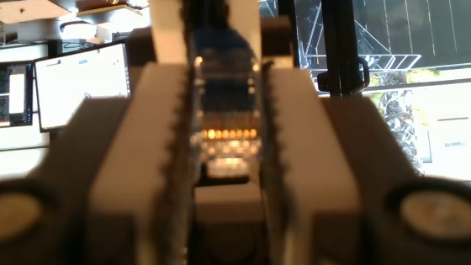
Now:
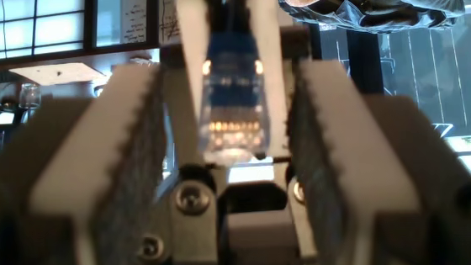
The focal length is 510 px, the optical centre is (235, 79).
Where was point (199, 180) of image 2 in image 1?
moved
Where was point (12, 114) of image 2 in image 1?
out of view
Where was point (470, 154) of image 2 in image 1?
[437, 84]
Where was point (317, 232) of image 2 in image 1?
on the gripper
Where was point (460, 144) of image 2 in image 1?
[428, 75]
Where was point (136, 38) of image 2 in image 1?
out of view
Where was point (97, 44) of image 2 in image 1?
out of view
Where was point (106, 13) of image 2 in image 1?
out of view
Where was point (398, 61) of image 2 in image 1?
out of view
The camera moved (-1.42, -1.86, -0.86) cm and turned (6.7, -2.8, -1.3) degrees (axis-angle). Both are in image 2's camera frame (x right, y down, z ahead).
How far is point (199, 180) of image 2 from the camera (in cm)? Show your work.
Same point in image 1: it moved, so can't triangulate
Depth by eye: about 12.8 cm
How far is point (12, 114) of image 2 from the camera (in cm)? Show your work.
Same point in image 1: out of view, so can't triangulate
Depth by eye: about 213.5 cm
